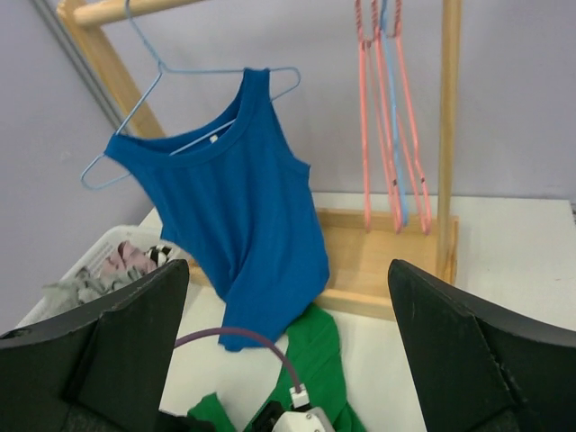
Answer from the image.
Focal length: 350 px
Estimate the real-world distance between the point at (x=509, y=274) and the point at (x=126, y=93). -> 769 mm
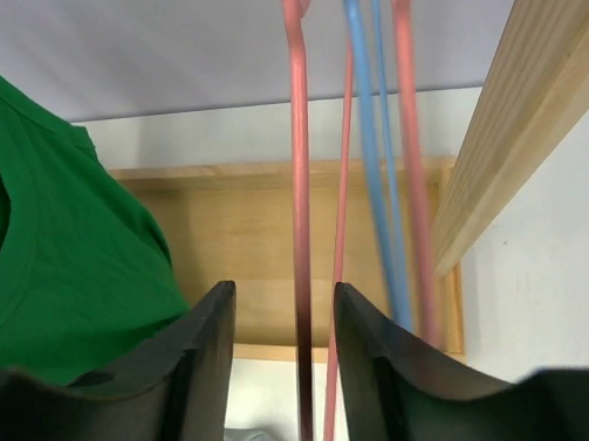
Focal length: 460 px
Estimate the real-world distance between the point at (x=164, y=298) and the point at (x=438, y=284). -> 309 mm
